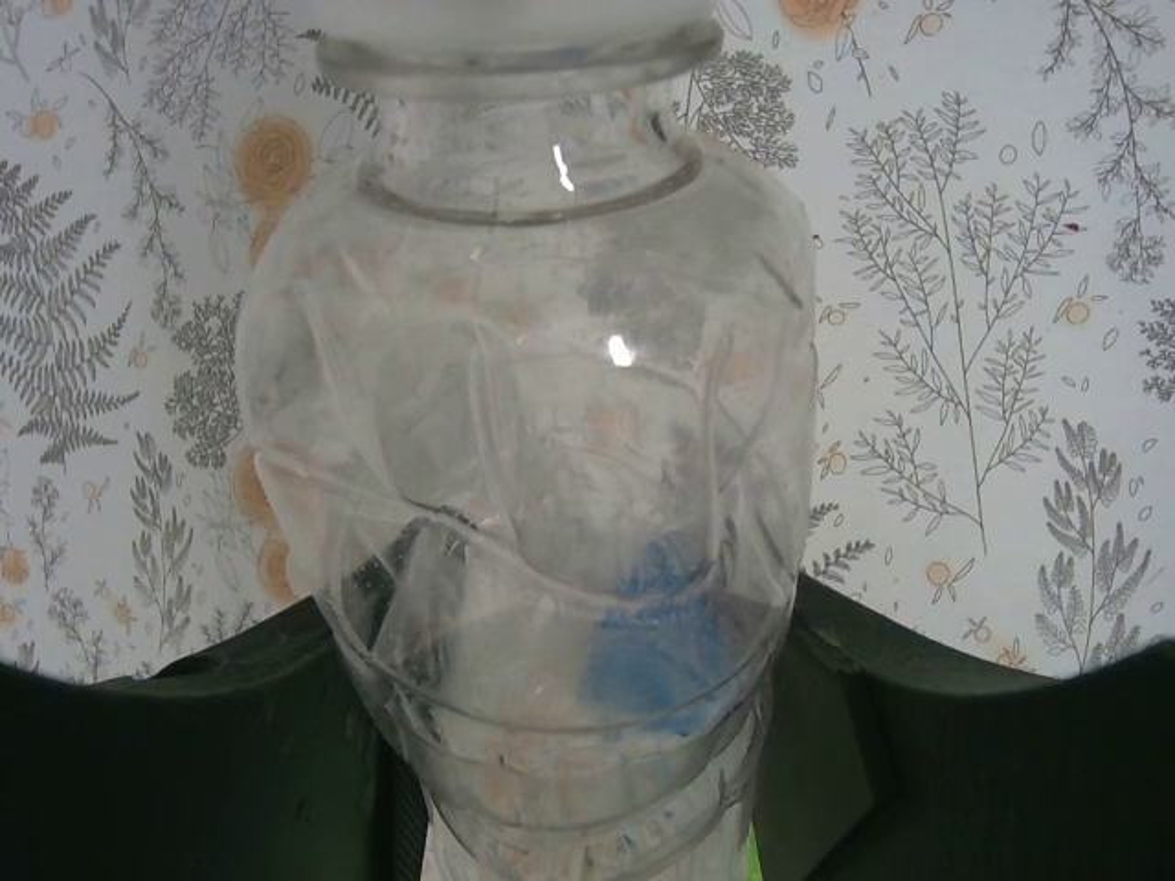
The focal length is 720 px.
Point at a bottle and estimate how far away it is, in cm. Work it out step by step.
Pixel: (527, 356)
Endpoints: (246, 440), (812, 440)
Size in pixels = 812 - 246 = 566 px
Real size: about 25.6 cm
Distance = focal length * real size / size in pixels = 720 * 25.6 / 566 = 32.6 cm
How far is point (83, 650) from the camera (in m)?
0.368
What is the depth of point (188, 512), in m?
0.347
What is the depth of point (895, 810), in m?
0.061
